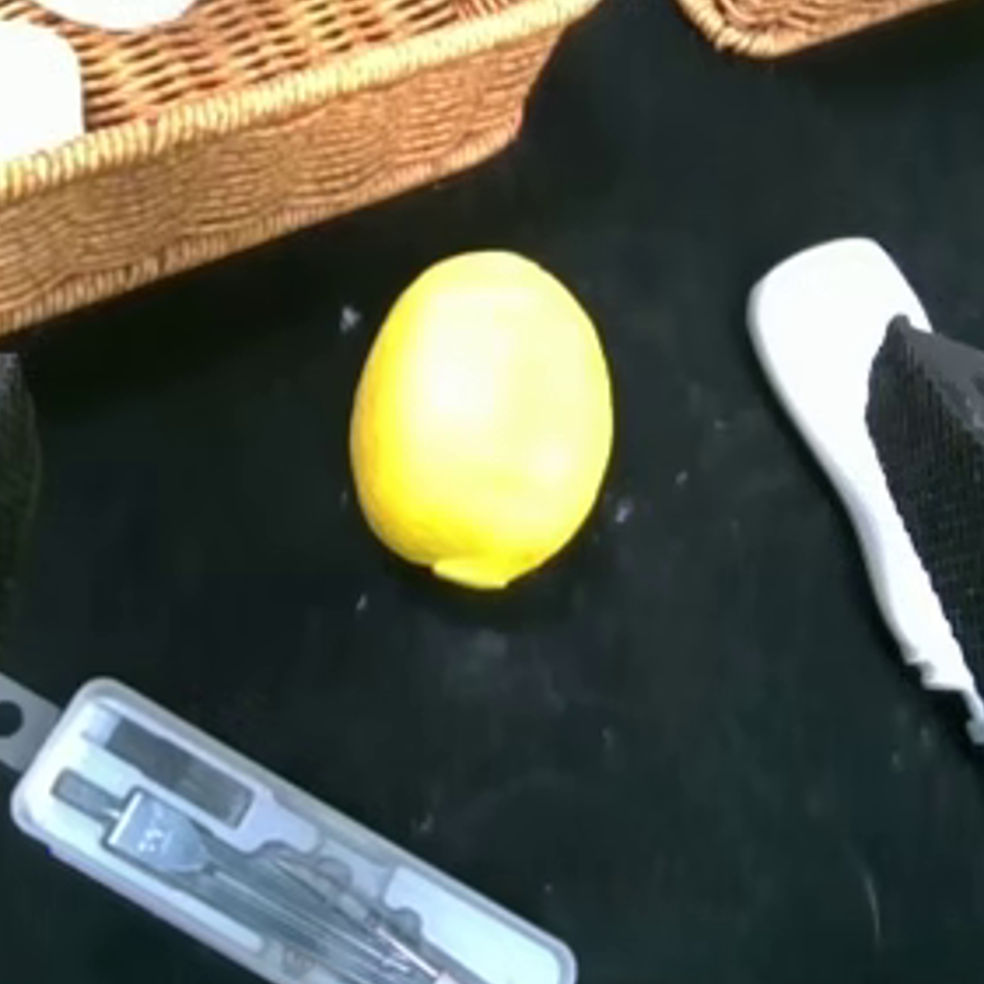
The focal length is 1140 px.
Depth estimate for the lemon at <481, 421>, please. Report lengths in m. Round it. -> Around 0.25 m.
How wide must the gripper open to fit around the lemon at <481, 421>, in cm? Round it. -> Something like 6 cm.
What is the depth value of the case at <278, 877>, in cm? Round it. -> It's roughly 24 cm from the lens.
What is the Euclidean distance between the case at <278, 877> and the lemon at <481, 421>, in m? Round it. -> It comes to 0.11 m.
